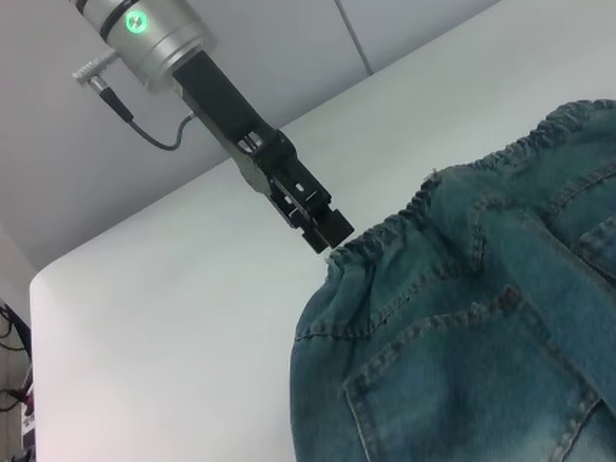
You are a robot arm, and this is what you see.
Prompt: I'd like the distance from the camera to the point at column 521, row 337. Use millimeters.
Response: The camera is 447 mm from the point at column 521, row 337.

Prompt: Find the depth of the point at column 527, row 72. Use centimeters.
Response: That's 72.6 cm.

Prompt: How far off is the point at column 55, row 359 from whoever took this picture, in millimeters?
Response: The point at column 55, row 359 sits about 687 mm away.

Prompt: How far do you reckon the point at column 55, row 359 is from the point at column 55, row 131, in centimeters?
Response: Looks like 25.1 cm.

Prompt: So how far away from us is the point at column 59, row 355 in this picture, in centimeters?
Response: Looks like 68.8 cm.

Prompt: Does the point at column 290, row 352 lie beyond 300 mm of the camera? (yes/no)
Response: yes

